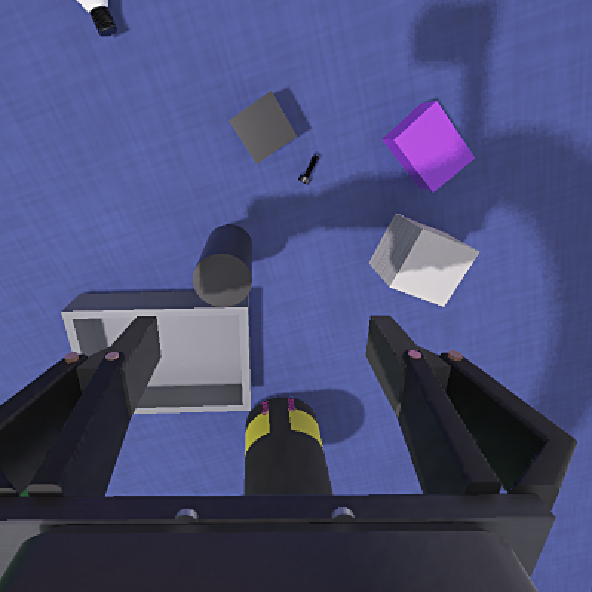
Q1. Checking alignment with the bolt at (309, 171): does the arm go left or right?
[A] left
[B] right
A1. B

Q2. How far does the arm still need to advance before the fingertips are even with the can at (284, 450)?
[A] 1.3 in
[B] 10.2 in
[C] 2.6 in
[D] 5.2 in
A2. C

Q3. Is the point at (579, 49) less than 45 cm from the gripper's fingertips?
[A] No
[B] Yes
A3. B

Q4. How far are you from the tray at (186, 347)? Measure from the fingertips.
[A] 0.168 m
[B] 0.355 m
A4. A

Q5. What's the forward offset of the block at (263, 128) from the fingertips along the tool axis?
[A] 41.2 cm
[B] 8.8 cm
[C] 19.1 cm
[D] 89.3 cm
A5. B

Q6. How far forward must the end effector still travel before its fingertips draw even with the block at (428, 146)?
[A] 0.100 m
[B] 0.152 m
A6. A

